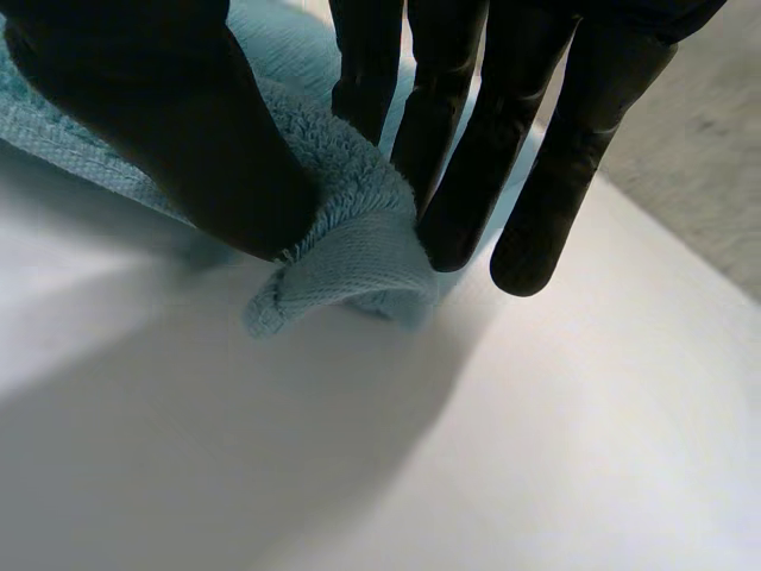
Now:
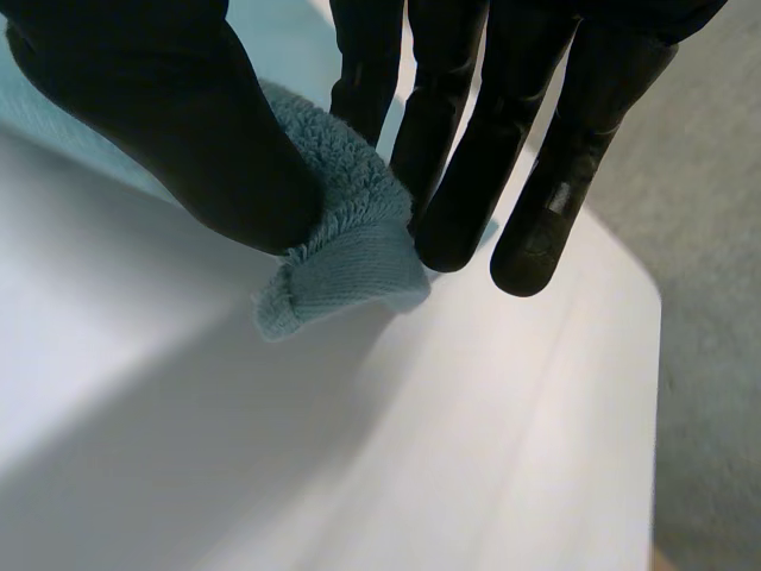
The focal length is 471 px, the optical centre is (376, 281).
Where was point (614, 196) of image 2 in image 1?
[721, 230]
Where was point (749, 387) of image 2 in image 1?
out of view
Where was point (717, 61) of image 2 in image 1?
out of view
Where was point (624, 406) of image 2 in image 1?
out of view
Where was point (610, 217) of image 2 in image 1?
[718, 255]
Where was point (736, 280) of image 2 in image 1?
out of view
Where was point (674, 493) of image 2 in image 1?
out of view
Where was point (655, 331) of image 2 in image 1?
out of view
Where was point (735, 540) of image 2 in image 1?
out of view
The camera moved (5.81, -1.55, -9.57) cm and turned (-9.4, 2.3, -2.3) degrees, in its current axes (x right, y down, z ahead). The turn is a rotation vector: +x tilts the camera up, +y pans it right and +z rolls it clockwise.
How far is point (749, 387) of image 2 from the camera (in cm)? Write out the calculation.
In image 1: out of view, so can't triangulate
Depth by eye ≈ 65.2 cm
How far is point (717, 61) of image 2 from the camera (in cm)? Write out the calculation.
In image 1: out of view, so can't triangulate
Depth by eye ≈ 51.6 cm
